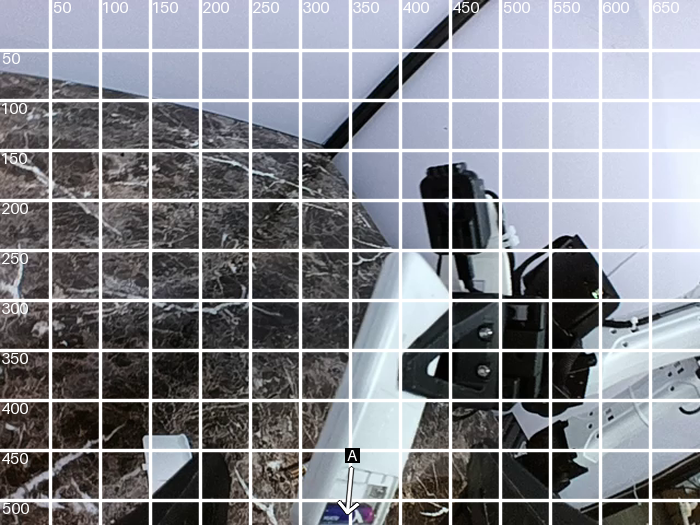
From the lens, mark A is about 13 cm away.
